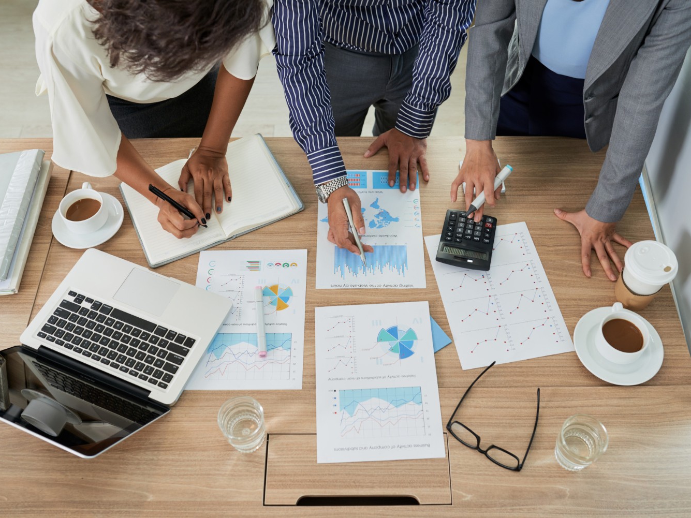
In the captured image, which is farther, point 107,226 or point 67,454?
point 107,226

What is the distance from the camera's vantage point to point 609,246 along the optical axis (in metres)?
1.15

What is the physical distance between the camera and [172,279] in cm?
112

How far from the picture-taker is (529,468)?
0.92m

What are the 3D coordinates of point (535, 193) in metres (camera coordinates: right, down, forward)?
(0.45, -0.16, 1.26)

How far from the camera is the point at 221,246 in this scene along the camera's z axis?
3.92 ft

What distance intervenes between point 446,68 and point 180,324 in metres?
0.86

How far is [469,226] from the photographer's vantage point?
117cm

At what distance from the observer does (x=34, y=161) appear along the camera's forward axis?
1272 millimetres

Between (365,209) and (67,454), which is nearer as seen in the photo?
(67,454)

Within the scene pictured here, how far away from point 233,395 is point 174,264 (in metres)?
0.33

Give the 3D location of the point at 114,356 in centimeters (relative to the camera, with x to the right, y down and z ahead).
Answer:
(-44, 18, 103)

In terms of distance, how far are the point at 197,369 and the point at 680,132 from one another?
1137mm

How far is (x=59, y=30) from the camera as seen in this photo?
37.3 inches

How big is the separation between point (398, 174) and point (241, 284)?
46cm

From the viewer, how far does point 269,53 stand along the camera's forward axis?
48.5 inches

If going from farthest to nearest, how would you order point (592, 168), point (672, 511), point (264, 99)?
point (264, 99), point (592, 168), point (672, 511)

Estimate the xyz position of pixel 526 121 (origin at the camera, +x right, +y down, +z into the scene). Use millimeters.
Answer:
(497, -377, 1463)

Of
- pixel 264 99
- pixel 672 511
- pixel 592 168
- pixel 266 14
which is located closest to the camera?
pixel 672 511

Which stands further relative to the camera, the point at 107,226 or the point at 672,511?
the point at 107,226

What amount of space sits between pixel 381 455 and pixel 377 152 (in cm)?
74

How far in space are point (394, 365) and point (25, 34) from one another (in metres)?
3.06

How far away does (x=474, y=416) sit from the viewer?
97cm
